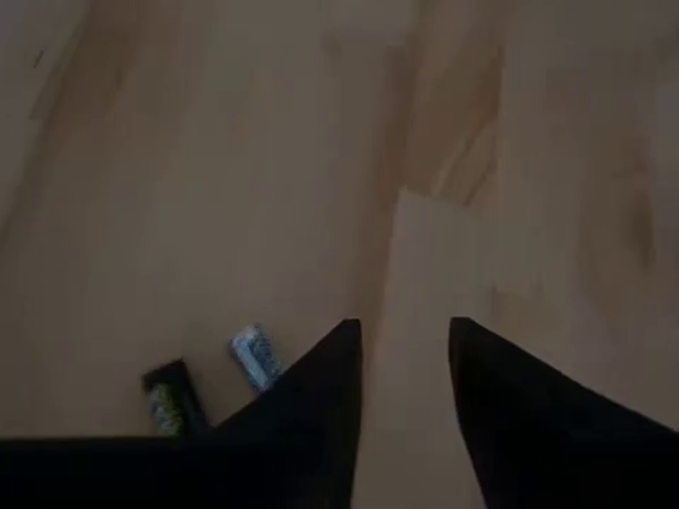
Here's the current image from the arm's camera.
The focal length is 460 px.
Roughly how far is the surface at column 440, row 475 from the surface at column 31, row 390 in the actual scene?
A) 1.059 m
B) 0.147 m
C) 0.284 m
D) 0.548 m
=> B
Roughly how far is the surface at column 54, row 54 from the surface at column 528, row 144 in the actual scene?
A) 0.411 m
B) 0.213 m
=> B
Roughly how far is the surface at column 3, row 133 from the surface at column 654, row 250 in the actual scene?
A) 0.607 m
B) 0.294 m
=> B
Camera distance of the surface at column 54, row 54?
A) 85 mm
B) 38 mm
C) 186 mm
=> C
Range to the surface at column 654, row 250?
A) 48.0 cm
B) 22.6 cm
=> B
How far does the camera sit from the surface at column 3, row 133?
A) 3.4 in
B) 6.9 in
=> B
